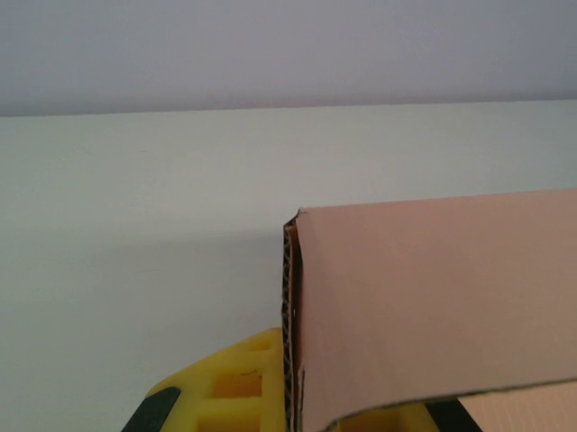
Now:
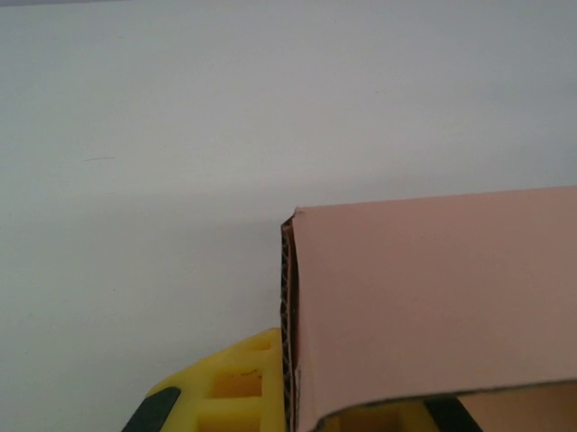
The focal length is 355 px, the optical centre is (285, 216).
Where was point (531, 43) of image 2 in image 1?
[447, 164]
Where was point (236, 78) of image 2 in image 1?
[235, 197]
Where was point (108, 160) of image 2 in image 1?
[147, 275]
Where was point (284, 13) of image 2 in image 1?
[265, 132]
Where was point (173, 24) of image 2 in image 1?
[177, 141]
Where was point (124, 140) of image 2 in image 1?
[156, 257]
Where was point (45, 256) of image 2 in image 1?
[114, 362]
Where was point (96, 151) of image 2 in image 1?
[136, 267]
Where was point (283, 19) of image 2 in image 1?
[265, 138]
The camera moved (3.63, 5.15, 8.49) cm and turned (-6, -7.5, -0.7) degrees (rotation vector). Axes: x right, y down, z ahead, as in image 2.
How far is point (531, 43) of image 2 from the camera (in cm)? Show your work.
In image 1: (447, 164)
Lens distortion: small
Corrected for the turn = (447, 164) rotated by (6, 7.5, 0.7) degrees = (513, 122)
Disparity in y = 122 - 43 = 79 px
Pixels from centre = 122 - 216 = -94 px
Depth = (focal length * move down - pixels from centre * move ahead) / disparity = (355 * 5.15 - (-94) * 8.49) / 79 = (1828.25 - (-798.06)) / 79 = 2626.31 / 79 = 33.2 cm
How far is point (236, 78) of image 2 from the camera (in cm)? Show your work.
In image 1: (235, 197)
Lens distortion: small
Corrected for the turn = (235, 197) rotated by (6, 7.5, 0.7) degrees = (282, 159)
Disparity in y = 159 - 78 = 81 px
Pixels from centre = 159 - 216 = -57 px
Depth = (focal length * move down - pixels from centre * move ahead) / disparity = (355 * 5.15 - (-57) * 8.49) / 81 = (1828.25 - (-483.93)) / 81 = 2312.18 / 81 = 28.5 cm
